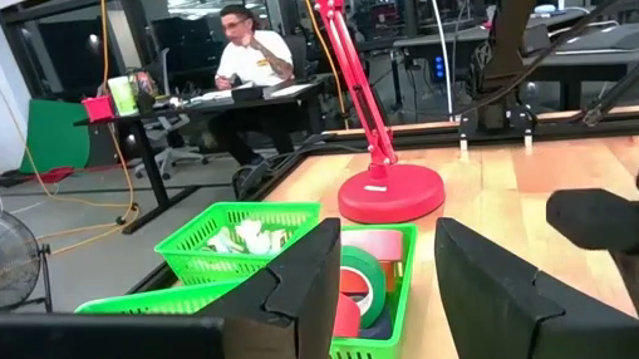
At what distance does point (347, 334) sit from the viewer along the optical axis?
273 millimetres

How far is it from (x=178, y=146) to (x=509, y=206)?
150.92 inches

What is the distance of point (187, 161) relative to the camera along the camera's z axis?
4.022 meters

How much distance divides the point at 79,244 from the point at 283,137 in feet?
5.189

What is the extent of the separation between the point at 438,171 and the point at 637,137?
331mm

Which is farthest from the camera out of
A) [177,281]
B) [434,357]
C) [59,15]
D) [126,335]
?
[59,15]

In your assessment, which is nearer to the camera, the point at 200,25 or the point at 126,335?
the point at 126,335

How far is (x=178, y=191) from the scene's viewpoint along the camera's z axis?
3.330 m

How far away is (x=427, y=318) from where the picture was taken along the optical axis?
0.360 m

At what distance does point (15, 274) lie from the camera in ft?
5.601

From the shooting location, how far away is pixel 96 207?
130.09 inches

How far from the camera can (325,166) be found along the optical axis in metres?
0.772

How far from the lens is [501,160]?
2.101ft

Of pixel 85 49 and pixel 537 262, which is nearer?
pixel 537 262

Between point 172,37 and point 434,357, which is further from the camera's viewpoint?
point 172,37

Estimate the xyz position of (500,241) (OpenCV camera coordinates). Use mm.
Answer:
(198, 68, 433)

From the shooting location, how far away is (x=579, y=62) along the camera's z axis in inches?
39.07

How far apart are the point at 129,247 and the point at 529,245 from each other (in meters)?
2.556

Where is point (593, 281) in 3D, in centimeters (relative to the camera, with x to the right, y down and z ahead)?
(24.6, 9.2, 34.9)

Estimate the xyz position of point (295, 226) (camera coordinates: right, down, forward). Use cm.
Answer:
(-2.7, 5.6, 49.0)

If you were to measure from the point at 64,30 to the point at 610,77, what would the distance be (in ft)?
13.467

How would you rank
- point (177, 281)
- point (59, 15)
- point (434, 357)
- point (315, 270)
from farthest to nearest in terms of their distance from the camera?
1. point (59, 15)
2. point (177, 281)
3. point (434, 357)
4. point (315, 270)
